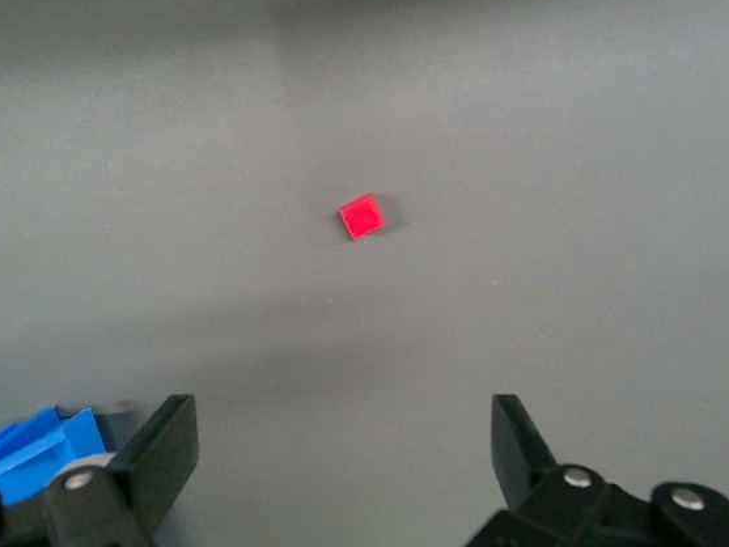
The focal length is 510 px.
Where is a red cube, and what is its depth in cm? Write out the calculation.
Location: (363, 215)
Opposite edges: (345, 225), (380, 208)
Size in pixels = sqrt((380 - 345)**2 + (225 - 208)**2) = 39 px
Physical size ~ 4.3 cm
Distance from the camera = focal length * physical size / size in pixels = 510 * 4.3 / 39 = 56.2 cm
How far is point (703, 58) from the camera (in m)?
0.530
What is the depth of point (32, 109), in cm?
55.9
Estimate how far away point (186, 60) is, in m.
0.545
